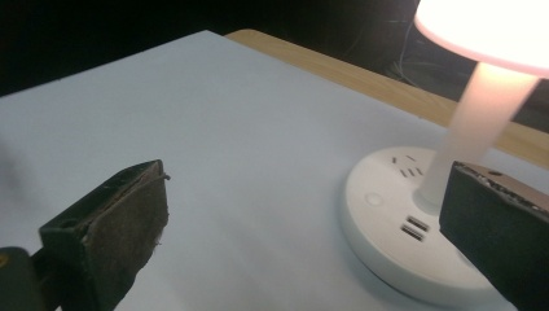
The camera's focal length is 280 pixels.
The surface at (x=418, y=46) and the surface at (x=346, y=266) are 168 cm apart.
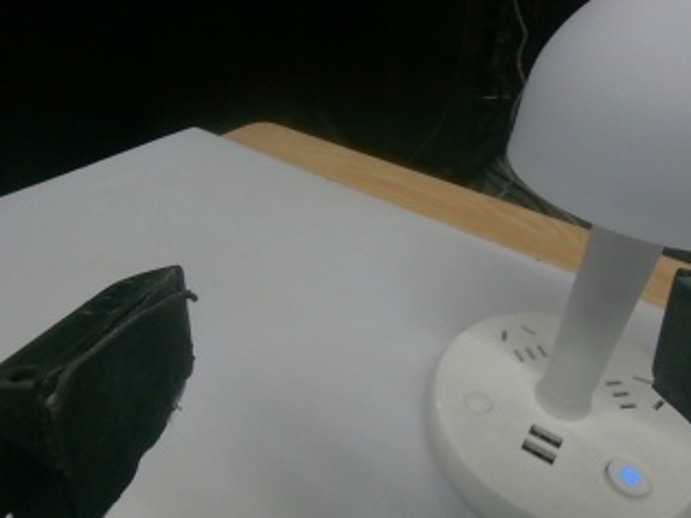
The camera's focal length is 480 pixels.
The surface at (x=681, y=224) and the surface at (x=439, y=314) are 19 cm apart.
